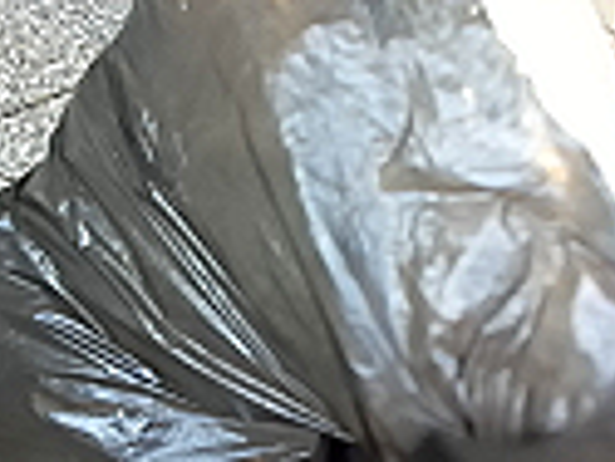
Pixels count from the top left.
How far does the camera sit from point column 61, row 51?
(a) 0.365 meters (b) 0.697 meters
(b) 0.697 meters
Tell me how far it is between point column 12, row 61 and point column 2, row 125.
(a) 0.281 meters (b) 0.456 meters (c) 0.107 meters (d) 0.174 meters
(c) 0.107 meters
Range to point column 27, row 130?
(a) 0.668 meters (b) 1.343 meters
(a) 0.668 meters
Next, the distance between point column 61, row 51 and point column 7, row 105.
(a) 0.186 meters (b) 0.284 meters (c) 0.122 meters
(c) 0.122 meters
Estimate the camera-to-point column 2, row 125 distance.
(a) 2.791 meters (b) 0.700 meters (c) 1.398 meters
(b) 0.700 meters
